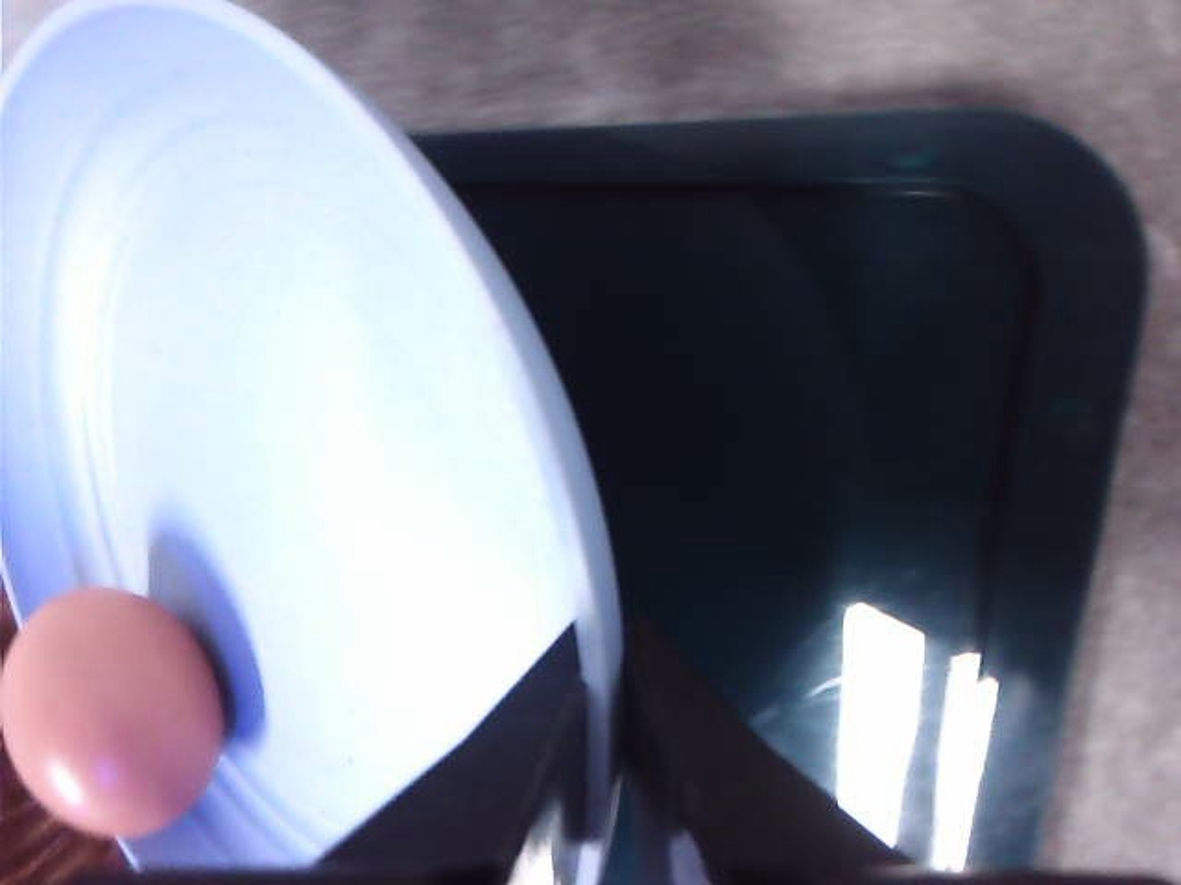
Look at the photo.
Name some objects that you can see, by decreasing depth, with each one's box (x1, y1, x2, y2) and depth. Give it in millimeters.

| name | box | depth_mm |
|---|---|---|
| pink ball | [0, 588, 225, 837] | 168 |
| dark green tray | [417, 112, 1144, 867] | 132 |

